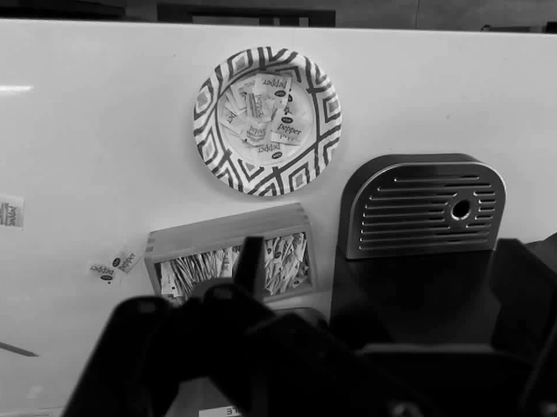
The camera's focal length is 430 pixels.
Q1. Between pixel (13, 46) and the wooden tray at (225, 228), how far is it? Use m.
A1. The straight-line distance between the wooden tray at (225, 228) and pixel (13, 46) is 0.258 metres.

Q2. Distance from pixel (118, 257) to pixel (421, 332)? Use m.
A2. The direct distance between pixel (421, 332) and pixel (118, 257) works out to 0.339 metres.

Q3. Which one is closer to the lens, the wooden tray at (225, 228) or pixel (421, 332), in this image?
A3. Checking the wooden tray at (225, 228) against pixel (421, 332), the one with less depth is pixel (421, 332).

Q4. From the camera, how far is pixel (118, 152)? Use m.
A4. Seen from the camera, pixel (118, 152) lies at a depth of 0.448 metres.

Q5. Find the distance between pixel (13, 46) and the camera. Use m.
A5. Pixel (13, 46) appears at a camera distance of 0.395 metres.

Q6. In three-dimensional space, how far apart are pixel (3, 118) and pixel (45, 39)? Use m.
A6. Measured in 3D, the distance from pixel (3, 118) to pixel (45, 39) is 0.087 metres.

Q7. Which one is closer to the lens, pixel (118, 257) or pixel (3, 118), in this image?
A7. Comparing pixel (118, 257) with pixel (3, 118), the nearer to the camera is pixel (3, 118).

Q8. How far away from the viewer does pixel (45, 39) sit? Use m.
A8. From the viewpoint of this photo, pixel (45, 39) is 0.397 metres away.

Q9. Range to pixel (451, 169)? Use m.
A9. Measured from the camera, pixel (451, 169) is 0.480 metres away.

